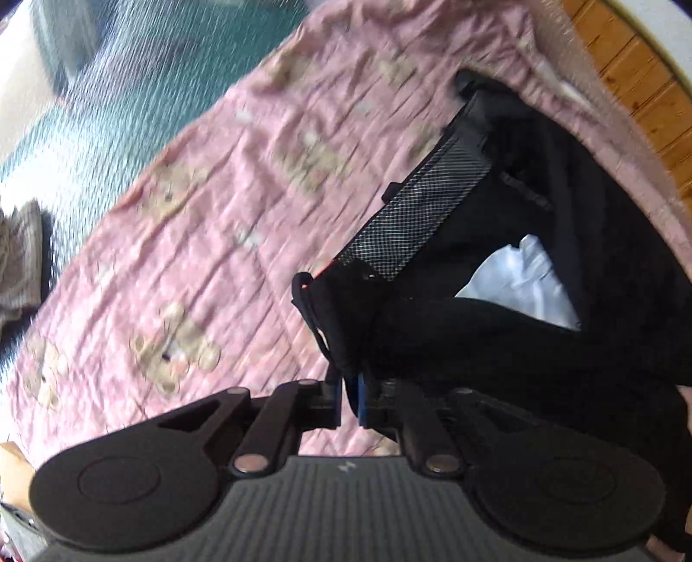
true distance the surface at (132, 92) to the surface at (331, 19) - 9.5 inches
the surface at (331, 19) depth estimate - 10.6 inches
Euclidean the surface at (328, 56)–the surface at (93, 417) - 16.2 inches
